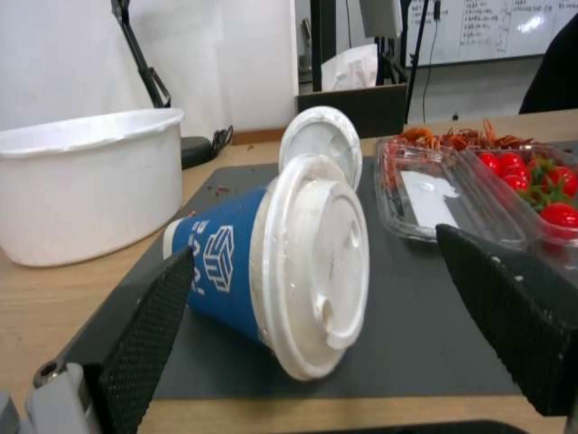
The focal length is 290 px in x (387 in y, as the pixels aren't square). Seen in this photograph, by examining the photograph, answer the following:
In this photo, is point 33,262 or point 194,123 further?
point 194,123

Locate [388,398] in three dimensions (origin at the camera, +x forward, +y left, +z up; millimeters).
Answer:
(153, -52, -70)

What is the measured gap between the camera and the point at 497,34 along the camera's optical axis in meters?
2.240

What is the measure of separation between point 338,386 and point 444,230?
0.285 ft

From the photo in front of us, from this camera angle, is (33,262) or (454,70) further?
(454,70)

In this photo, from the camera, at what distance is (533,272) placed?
0.082m

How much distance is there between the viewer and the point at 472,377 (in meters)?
0.157

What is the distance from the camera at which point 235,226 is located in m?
0.155

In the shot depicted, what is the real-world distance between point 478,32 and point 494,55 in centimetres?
19.5

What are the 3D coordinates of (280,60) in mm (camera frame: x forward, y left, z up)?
(662, 17, 269)

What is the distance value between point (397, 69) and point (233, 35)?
1580 millimetres

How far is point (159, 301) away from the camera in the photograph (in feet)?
0.293

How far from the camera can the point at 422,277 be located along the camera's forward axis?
0.230 meters

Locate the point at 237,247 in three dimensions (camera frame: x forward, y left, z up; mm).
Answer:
(148, 26, -11)

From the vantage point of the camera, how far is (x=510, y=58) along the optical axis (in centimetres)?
229.4

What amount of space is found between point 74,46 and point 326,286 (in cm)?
83.1

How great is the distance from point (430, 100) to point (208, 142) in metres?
2.508

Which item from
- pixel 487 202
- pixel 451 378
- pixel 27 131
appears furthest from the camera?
pixel 27 131

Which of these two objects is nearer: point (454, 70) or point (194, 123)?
point (194, 123)

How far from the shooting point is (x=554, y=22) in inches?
86.99

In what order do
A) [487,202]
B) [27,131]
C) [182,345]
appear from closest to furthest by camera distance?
[182,345] → [487,202] → [27,131]

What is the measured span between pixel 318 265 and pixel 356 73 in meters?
0.594

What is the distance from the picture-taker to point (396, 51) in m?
2.090
